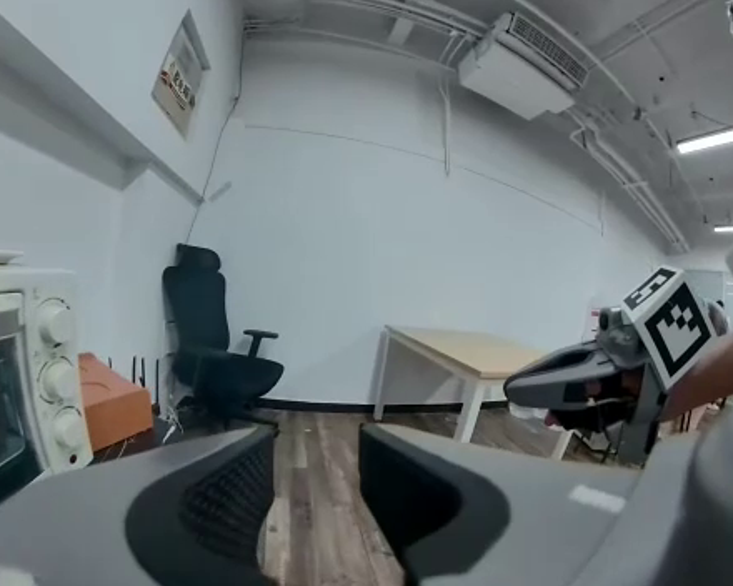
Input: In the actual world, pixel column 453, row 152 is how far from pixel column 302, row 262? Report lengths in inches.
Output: Roughly 63.7 in in a straight line.
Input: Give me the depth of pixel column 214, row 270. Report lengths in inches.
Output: Depth: 55.7 in.
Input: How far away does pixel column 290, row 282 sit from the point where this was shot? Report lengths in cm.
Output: The camera is 167.7 cm from pixel column 290, row 282.
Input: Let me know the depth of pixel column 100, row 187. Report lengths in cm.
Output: Looks like 58.7 cm.
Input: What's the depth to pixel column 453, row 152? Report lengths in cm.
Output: Pixel column 453, row 152 sits about 204.2 cm away.
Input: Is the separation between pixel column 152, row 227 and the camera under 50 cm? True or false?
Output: False
